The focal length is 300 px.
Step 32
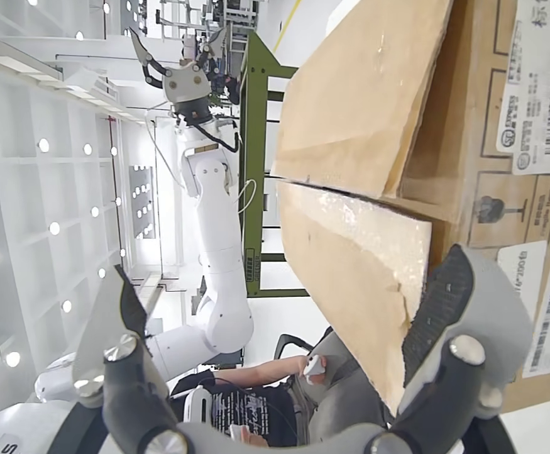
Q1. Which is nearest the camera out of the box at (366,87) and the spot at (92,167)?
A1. Closer: the box at (366,87)

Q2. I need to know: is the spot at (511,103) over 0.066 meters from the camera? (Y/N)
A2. Y

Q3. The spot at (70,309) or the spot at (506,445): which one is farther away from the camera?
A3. The spot at (70,309) lies farther out.

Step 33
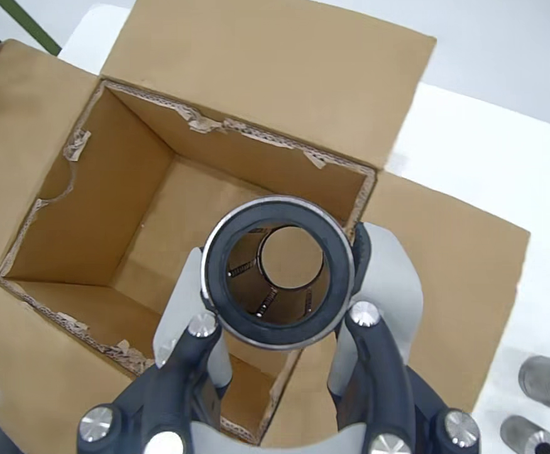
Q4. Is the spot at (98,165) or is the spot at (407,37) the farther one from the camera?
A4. Probably the spot at (98,165).

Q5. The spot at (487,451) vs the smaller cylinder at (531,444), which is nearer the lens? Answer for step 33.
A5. It's the smaller cylinder at (531,444).

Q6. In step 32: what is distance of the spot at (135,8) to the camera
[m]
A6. Roughly 5.64 meters.

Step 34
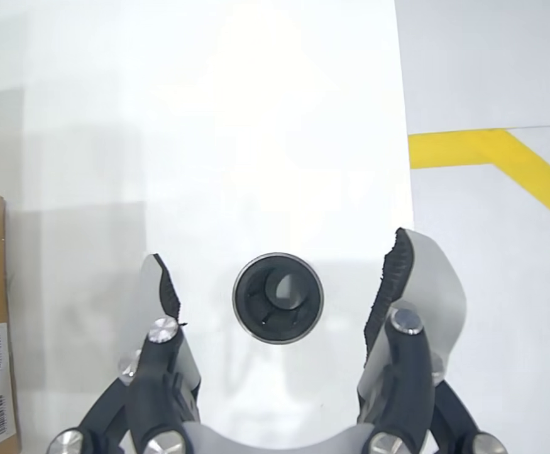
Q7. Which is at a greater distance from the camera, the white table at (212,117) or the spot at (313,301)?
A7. My answer is the white table at (212,117).

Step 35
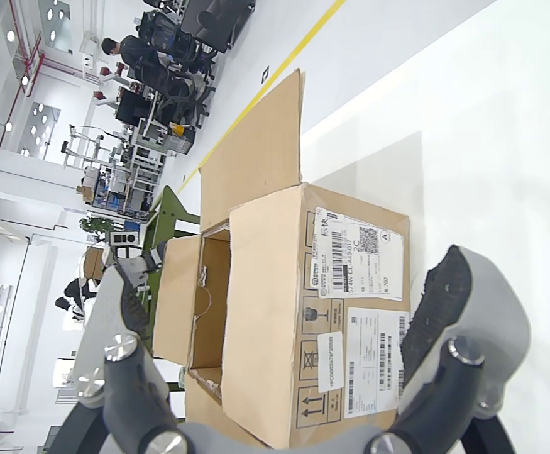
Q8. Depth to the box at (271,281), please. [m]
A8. Roughly 0.28 meters from the viewpoint.

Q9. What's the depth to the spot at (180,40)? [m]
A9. Around 3.61 meters.

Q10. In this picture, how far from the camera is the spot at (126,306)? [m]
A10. Roughly 0.10 meters from the viewpoint.

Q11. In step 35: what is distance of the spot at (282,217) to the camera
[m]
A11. It's 0.28 meters away.

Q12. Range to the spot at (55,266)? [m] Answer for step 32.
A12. Around 5.41 meters.

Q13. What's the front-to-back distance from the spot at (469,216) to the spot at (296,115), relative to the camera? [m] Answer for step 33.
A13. My estimate is 0.04 meters.

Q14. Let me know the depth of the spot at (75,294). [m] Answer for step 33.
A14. 0.34 meters from the camera.

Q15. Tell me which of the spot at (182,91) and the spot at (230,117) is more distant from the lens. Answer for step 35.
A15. The spot at (182,91) is further.

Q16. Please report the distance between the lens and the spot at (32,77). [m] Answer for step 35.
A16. About 5.86 meters.

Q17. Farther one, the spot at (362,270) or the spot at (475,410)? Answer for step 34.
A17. Probably the spot at (475,410).

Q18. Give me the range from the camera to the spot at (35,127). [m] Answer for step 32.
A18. It's roughly 5.16 meters from the lens.

